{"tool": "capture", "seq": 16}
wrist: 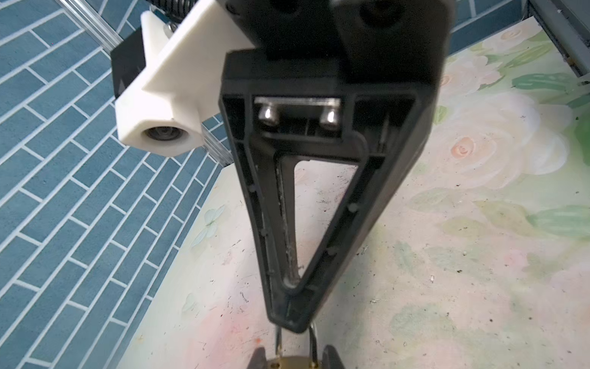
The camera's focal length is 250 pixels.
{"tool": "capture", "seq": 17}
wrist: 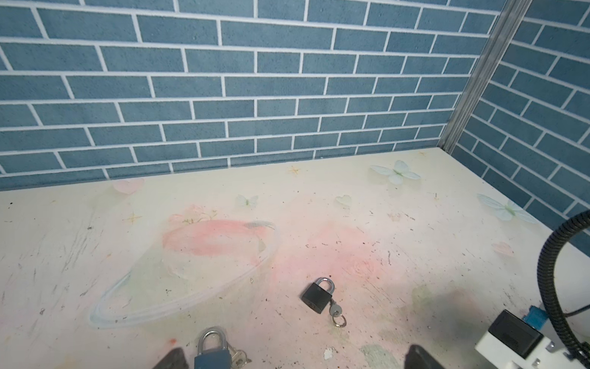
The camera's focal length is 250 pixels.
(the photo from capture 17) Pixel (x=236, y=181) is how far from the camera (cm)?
53.4 centimetres

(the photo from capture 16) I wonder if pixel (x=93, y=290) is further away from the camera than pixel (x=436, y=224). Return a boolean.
True

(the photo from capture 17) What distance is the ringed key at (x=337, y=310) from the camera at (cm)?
33.0 centimetres

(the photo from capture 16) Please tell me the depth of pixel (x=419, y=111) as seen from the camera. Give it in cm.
6.4 centimetres

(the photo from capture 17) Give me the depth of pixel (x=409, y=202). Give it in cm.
53.7 centimetres

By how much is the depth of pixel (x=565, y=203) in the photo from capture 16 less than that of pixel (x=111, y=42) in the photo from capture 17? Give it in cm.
21.4 centimetres

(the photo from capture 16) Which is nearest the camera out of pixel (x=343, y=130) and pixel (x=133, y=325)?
Pixel (x=343, y=130)

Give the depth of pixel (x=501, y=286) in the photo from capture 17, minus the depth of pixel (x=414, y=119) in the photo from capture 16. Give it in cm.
32.7 centimetres

